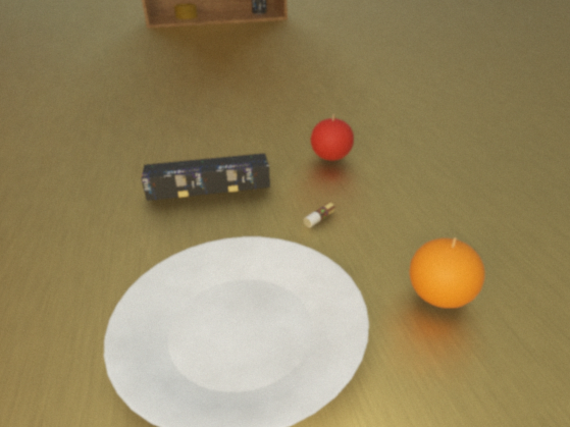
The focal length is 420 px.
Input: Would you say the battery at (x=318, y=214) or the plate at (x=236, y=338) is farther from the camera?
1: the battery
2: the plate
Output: 1
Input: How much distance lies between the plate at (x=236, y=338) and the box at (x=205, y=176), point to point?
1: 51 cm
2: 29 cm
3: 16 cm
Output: 2
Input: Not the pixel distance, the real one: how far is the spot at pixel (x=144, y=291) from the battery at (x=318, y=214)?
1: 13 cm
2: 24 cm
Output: 2
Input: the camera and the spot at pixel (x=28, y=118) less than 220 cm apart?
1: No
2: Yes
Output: 2
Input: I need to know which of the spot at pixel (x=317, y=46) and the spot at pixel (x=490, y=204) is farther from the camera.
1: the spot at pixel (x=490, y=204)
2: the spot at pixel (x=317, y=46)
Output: 2
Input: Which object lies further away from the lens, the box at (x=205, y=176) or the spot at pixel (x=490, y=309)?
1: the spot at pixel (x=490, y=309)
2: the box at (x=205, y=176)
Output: 2
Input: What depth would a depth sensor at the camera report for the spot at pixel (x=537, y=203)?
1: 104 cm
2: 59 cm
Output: 2
